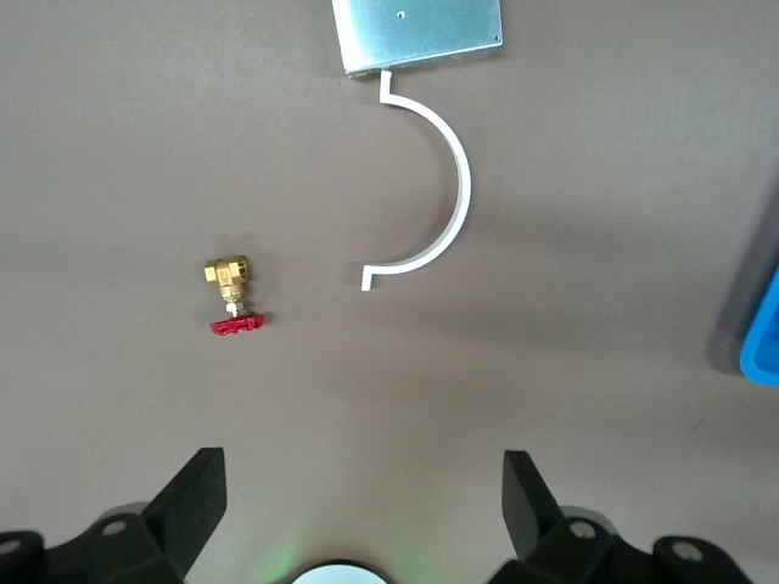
How far is the metal plate near [382, 33] from the end effector fingertips? -> 13.6 inches
